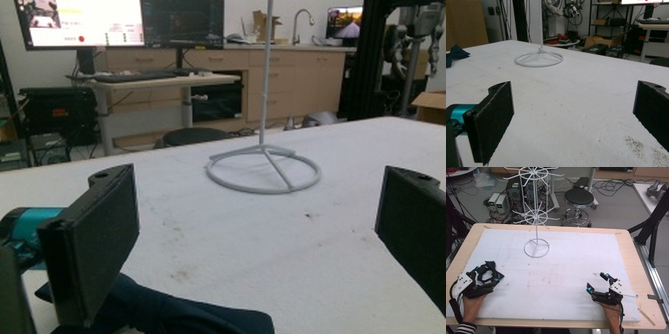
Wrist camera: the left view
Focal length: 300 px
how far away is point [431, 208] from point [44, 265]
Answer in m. 0.096 meters.
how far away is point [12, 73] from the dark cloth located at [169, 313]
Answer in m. 3.025 meters.
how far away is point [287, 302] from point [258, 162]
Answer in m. 0.242 meters.
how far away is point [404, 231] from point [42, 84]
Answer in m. 3.099 meters.
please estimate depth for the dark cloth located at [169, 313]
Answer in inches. 5.4 inches.
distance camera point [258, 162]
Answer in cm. 40.1 centimeters.
